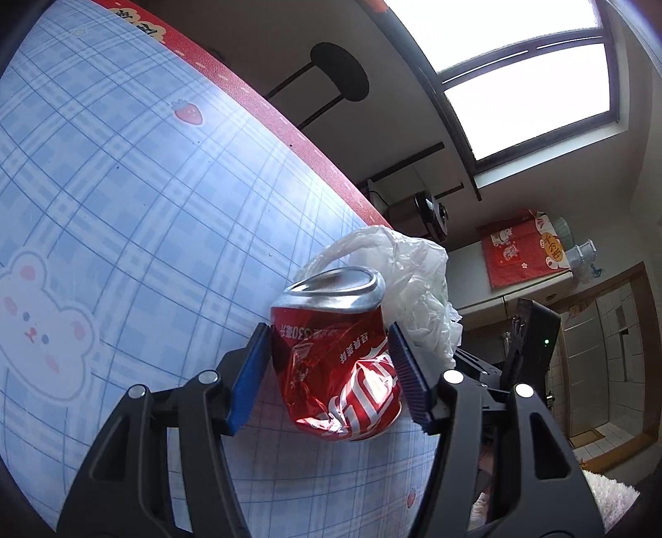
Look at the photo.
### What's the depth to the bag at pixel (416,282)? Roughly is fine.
199 millimeters

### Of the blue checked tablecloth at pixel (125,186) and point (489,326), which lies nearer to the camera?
the blue checked tablecloth at pixel (125,186)

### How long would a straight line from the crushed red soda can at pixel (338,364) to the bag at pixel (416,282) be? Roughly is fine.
117 millimeters

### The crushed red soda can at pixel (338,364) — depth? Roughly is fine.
106 millimeters

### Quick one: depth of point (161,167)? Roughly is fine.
121 millimeters

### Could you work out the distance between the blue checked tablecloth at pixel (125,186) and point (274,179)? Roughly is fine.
126 millimeters

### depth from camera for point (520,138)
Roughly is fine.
1102 millimeters

